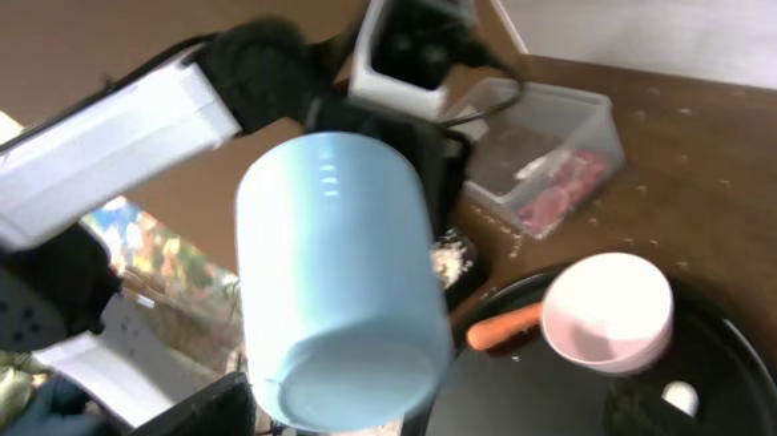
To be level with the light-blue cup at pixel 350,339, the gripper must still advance 0.033 meters.
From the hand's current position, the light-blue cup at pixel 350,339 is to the left.
